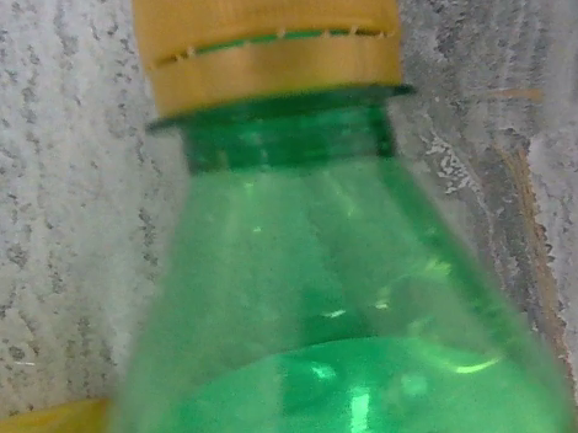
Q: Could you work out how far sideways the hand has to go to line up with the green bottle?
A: 1.4 centimeters left
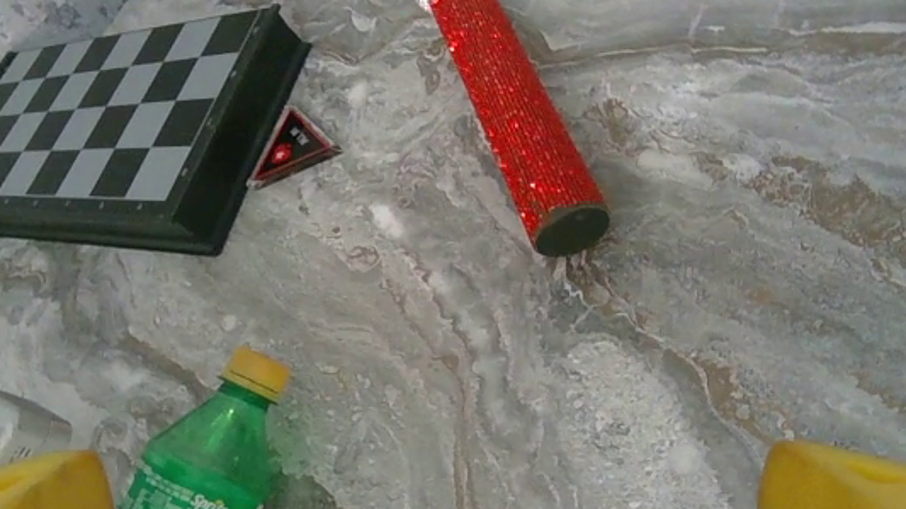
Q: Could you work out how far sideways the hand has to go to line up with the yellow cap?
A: 8.6 centimeters left
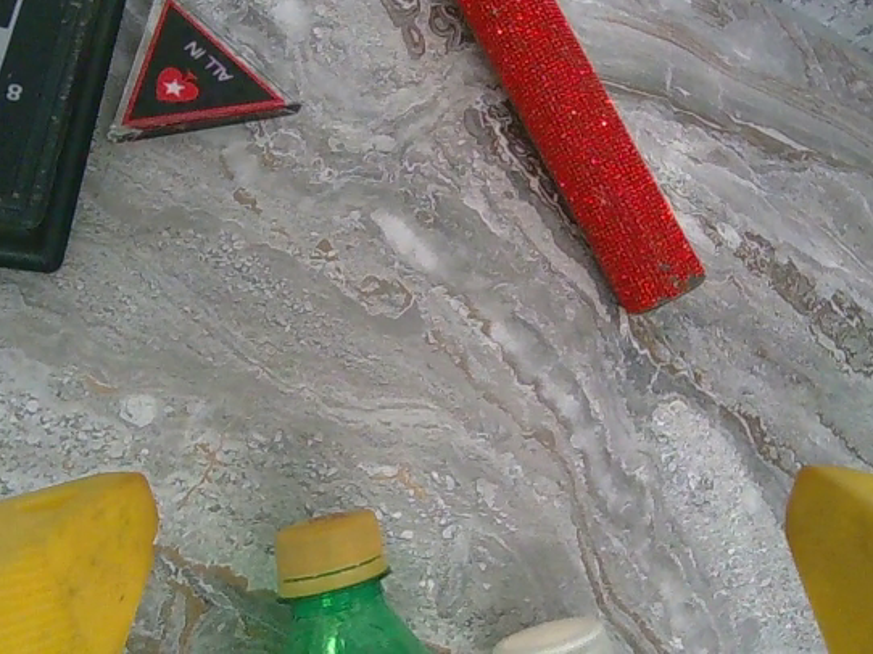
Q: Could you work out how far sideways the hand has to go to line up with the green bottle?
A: 3.6 centimeters left
